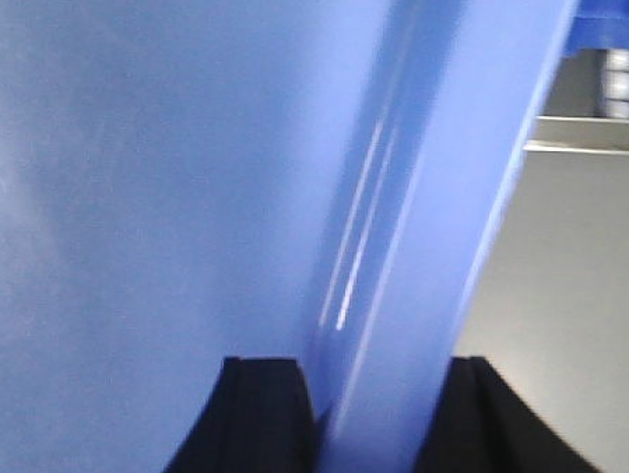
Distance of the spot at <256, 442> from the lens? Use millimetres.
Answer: 88 mm
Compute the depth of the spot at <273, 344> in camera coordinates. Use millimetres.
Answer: 162 mm
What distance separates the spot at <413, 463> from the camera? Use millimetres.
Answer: 94 mm
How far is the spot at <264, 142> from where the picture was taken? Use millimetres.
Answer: 161 mm
